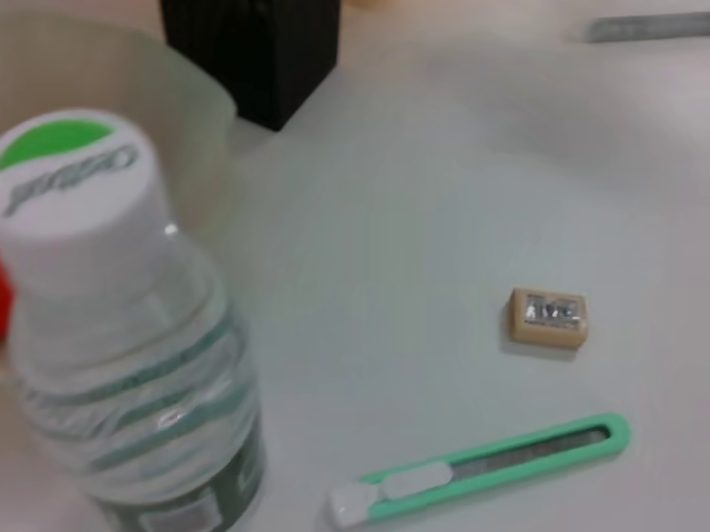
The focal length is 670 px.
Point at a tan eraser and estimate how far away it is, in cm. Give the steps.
Position in the image: (546, 318)
Edges: (509, 314), (587, 323)
Size in the image = √((587 − 509)² + (323 − 314)²) = 79 px
True size ≈ 3.4 cm
Distance from the camera = focal length × true size ÷ size in the image = 670 × 3.4 ÷ 79 = 28.8 cm
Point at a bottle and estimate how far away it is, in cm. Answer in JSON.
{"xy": [134, 371], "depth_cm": 15.2}
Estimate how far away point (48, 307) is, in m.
0.135
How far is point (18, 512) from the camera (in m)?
0.257
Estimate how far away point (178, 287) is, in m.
0.150
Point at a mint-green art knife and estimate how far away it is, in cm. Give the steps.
Position in the image: (395, 492)
Edges: (329, 509), (629, 431)
Size in the image = √((629 − 329)² + (509 − 431)²) = 310 px
True size ≈ 12.9 cm
Distance from the camera = focal length × true size ÷ size in the image = 670 × 12.9 ÷ 310 = 27.9 cm
